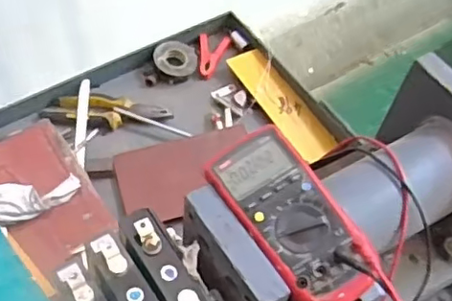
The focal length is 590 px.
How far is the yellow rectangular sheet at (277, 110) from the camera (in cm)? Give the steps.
Opposite edges: (239, 54), (324, 155)
Real size ~ 21.9 cm
Apparent size = sqrt((324 - 239)**2 + (155 - 54)**2) = 132 px
Depth = focal length * real size / apparent size = 590 * 21.9 / 132 = 97.9 cm
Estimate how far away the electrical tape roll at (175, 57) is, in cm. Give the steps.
Opposite edges: (152, 59), (198, 59)
Real size ~ 7.9 cm
Apparent size = 198 - 152 = 46 px
Depth = focal length * real size / apparent size = 590 * 7.9 / 46 = 101.3 cm
